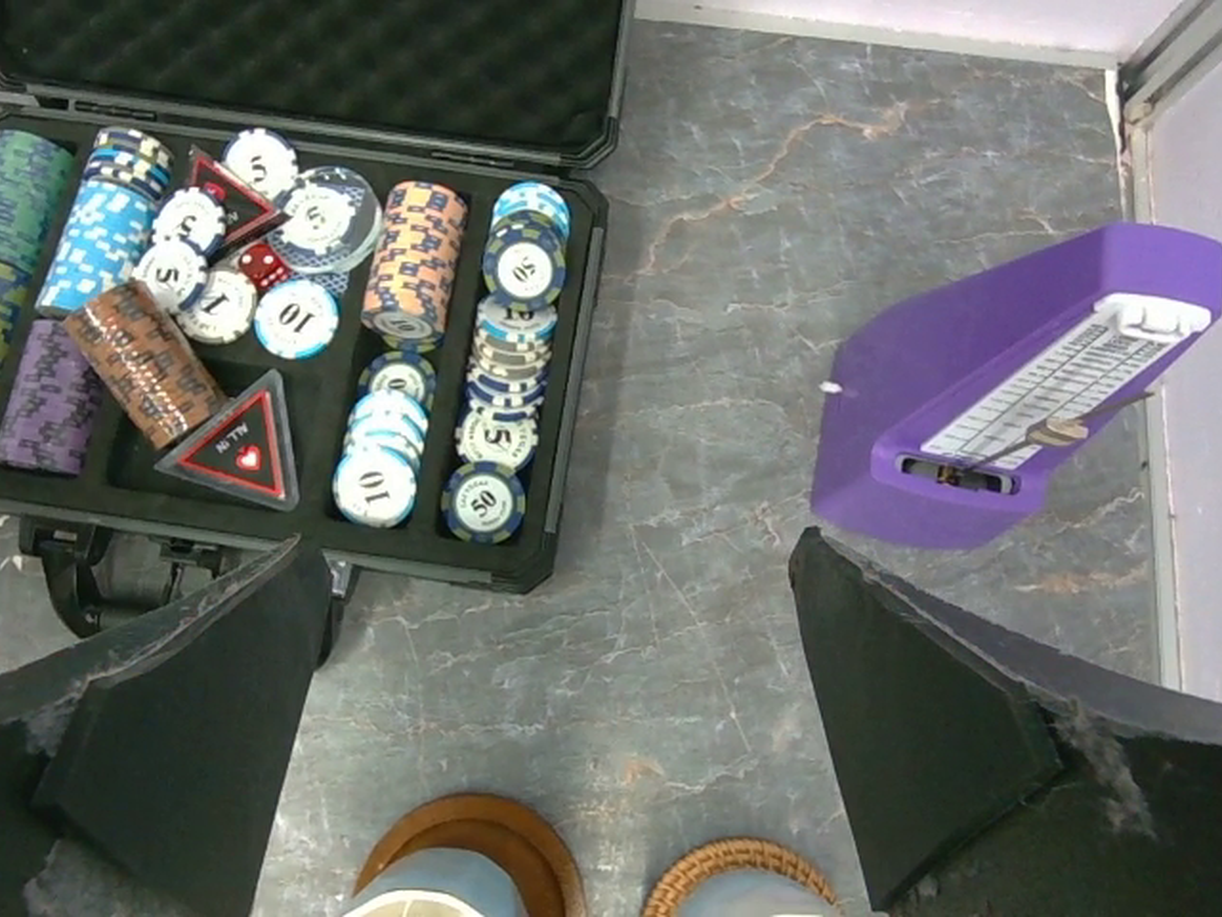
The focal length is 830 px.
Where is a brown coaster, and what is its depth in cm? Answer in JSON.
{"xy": [478, 822], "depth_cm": 38.6}
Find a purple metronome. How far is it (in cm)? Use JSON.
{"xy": [995, 367], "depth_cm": 29.9}
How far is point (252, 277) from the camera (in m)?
0.40
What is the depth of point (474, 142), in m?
0.42
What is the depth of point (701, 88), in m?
0.49
